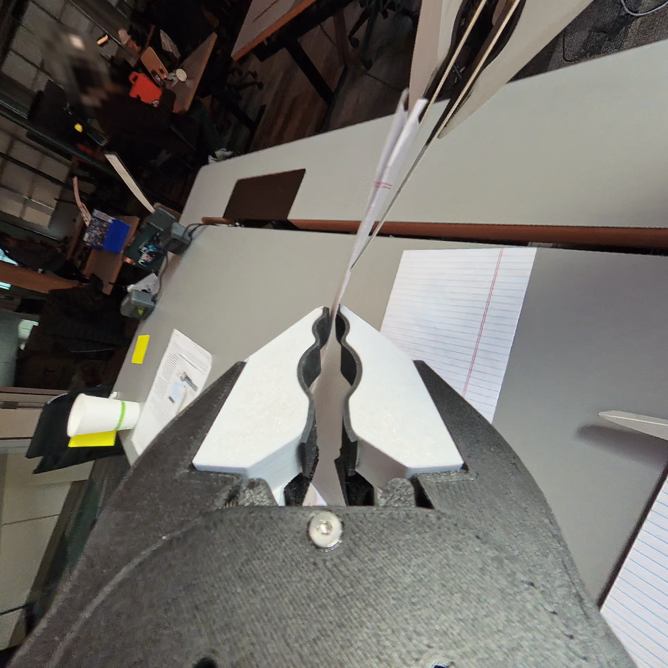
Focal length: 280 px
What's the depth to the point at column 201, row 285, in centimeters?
62.8

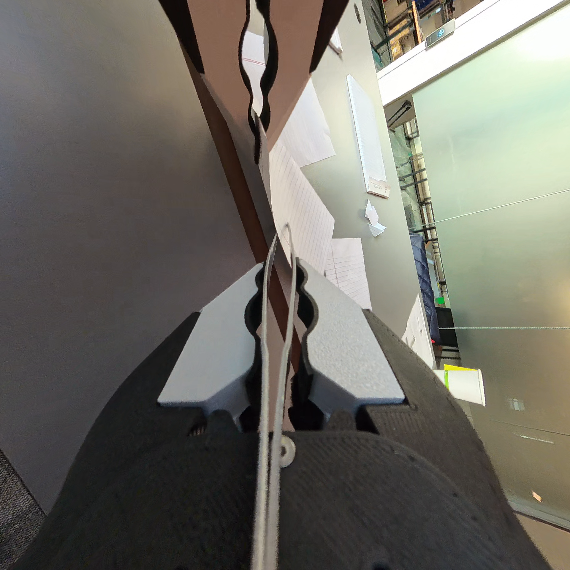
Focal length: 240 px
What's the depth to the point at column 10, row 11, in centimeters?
10.4

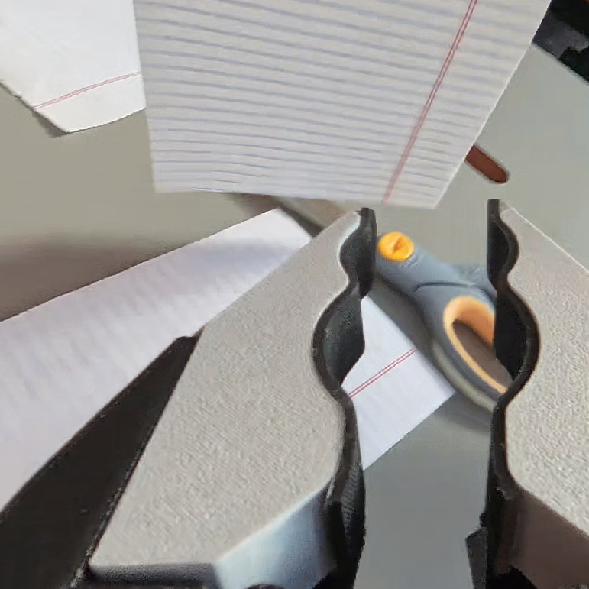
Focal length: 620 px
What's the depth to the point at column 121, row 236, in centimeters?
29.8

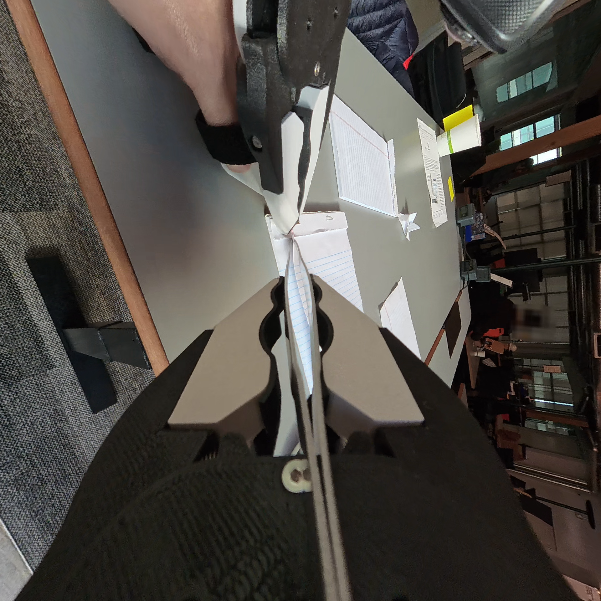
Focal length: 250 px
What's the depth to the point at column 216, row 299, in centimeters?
17.4

